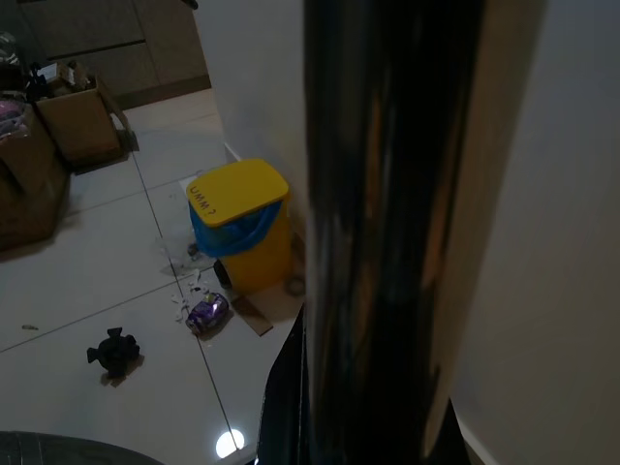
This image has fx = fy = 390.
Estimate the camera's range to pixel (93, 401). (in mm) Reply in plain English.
Pixel (93, 401) lies at roughly 882 millimetres from the camera.
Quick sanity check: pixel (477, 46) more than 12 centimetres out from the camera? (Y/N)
N
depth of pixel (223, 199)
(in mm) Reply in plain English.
The depth of pixel (223, 199) is 984 millimetres.
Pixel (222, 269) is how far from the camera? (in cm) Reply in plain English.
Pixel (222, 269) is at a depth of 108.0 centimetres.
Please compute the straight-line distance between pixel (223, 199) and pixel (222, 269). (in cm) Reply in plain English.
Between pixel (223, 199) and pixel (222, 269), the distance is 21.2 centimetres.
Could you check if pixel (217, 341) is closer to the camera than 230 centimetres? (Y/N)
Y
